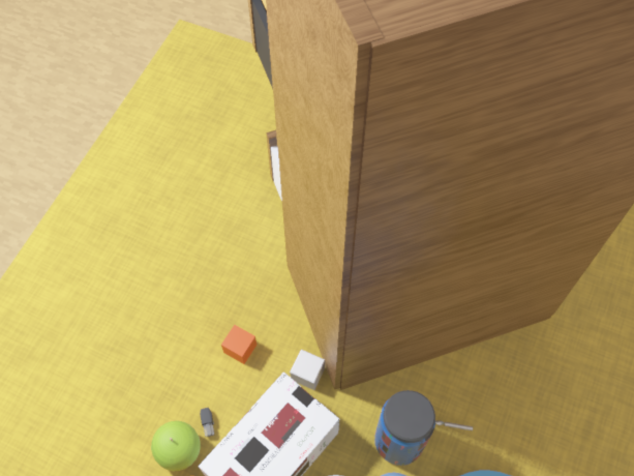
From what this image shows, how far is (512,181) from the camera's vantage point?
0.651 metres

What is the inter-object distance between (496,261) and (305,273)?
24.4 cm

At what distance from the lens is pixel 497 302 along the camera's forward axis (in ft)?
3.043

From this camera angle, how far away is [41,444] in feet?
3.239

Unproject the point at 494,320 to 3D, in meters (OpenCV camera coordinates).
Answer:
(0.225, 0.104, 0.987)

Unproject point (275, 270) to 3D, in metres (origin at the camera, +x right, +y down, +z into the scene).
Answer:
(-0.060, 0.047, 1.105)

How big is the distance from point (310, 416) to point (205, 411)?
0.494 ft

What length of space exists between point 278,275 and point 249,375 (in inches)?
5.99

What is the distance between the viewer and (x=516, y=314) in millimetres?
996

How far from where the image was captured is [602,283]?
3.597 ft

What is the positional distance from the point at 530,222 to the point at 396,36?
359 mm

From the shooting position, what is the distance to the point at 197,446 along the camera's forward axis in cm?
94.9

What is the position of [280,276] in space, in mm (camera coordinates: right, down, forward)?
(-52, 56, 1100)

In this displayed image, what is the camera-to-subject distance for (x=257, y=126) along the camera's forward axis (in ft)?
4.012

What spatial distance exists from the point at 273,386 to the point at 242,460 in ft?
0.321

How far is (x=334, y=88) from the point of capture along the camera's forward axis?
0.517 meters

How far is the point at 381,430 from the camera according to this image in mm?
906

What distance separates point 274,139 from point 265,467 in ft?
1.433
